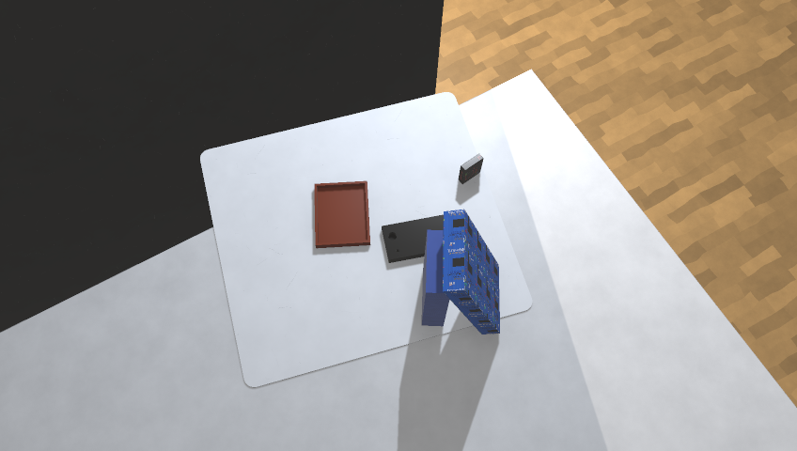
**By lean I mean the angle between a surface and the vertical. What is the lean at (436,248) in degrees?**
around 90°

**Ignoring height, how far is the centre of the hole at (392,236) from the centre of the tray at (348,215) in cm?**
around 9.5 centimetres

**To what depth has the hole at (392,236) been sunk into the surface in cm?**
around 0.8 centimetres

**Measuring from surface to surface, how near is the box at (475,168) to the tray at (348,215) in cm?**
around 15.7 centimetres

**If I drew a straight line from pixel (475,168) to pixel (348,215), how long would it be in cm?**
around 22.9 centimetres

